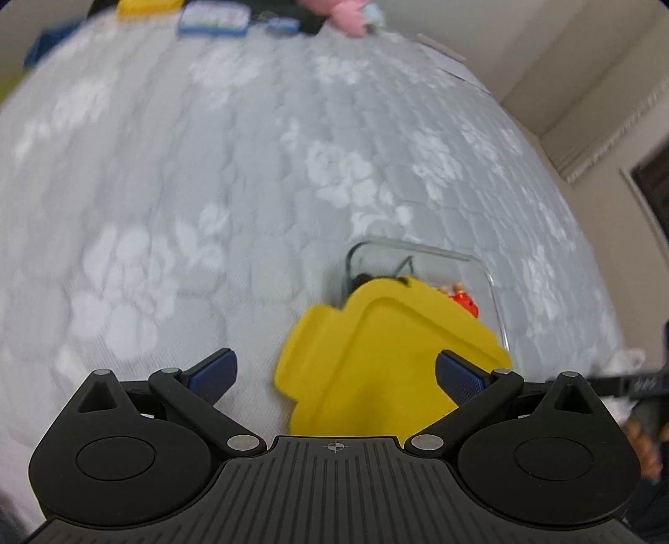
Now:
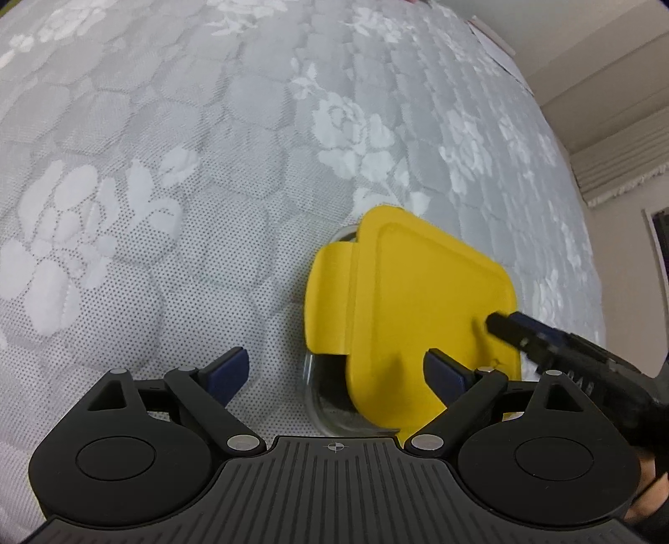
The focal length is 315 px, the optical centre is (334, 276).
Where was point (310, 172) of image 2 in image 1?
[314, 207]
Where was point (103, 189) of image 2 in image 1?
[156, 243]
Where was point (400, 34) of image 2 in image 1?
[358, 73]
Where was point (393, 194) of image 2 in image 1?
[382, 212]
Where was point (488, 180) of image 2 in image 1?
[460, 183]
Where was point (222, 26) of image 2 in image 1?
[212, 100]
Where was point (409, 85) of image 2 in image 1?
[375, 118]
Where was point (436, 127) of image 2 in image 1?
[405, 149]
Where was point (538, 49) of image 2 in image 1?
[484, 48]
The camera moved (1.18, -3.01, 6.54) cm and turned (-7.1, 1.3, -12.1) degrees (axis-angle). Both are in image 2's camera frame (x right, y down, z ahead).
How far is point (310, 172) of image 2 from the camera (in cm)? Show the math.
Match in image 1: (314, 207)
Lens distortion: small
With the camera's turn undone = (314, 207) rotated by (7.1, -1.3, 12.1) degrees = (326, 161)
Parallax in x = 326 − 310 = 16 px
Pixels from centre = 326 − 334 = -8 px
Depth = (focal length × move right − pixels from centre × move ahead) ÷ parallax = (315 × 1.18 − (-8) × 6.54) ÷ 16 = (371.7 − (-52.32)) ÷ 16 = 424.02 ÷ 16 = 26.5 cm
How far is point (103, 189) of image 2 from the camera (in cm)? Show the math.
Match in image 1: (156, 243)
Lens distortion: too large to triangulate
Estimated depth ≈ 17.0 cm
